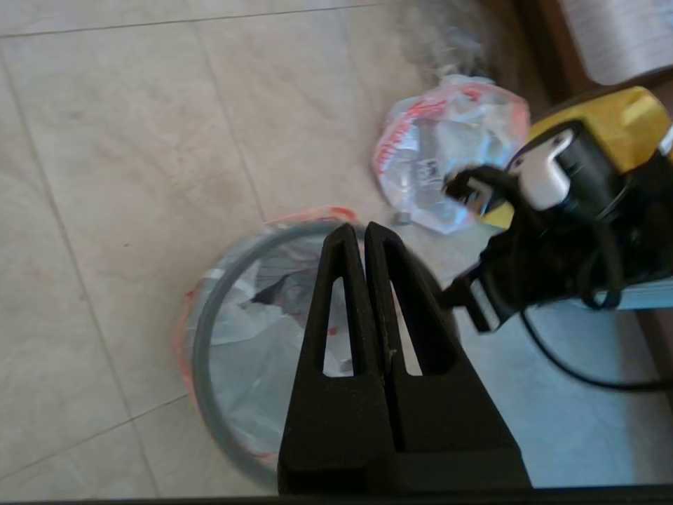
depth at the point at (97, 461): 24.8in.
real distance the point at (97, 461) to the point at (34, 232): 13.5in.
nearer item, the point at (51, 347) vs the point at (130, 106): The point at (51, 347).
the point at (116, 347) depth (from camera): 26.2in.
